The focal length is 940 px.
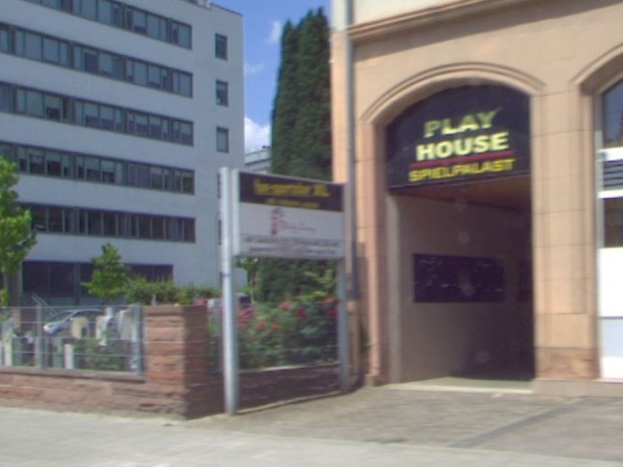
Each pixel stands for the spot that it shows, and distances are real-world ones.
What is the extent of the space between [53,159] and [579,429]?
4991 centimetres

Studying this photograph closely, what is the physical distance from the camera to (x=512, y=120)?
39.8 ft

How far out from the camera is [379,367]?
1314 centimetres

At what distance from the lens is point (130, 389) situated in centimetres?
1178

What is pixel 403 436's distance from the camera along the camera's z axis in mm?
9297

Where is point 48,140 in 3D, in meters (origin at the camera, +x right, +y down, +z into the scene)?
(-14.71, -4.94, 54.86)

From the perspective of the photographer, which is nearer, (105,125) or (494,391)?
(494,391)

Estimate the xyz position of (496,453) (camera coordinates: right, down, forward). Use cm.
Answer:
(165, 187, 810)

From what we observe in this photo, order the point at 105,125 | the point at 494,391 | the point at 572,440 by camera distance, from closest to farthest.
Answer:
the point at 572,440
the point at 494,391
the point at 105,125

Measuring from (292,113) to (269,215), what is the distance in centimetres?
260

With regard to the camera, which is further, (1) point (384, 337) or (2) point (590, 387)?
(1) point (384, 337)

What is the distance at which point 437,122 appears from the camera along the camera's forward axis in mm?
12926

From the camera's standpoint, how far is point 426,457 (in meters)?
8.13

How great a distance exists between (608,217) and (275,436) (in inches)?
194

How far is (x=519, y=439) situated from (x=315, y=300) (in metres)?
5.09

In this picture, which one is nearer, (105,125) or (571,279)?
(571,279)

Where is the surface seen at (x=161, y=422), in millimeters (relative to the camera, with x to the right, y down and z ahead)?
(-1777, 2180, 11219)

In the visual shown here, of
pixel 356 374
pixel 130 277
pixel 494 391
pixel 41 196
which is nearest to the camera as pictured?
pixel 494 391

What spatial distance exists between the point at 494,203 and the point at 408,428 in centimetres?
608

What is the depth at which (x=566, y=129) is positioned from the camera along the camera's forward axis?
11.3 m

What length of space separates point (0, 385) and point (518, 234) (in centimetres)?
864

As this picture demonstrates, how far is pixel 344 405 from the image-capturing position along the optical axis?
39.1 ft

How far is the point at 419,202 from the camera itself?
14.0 meters
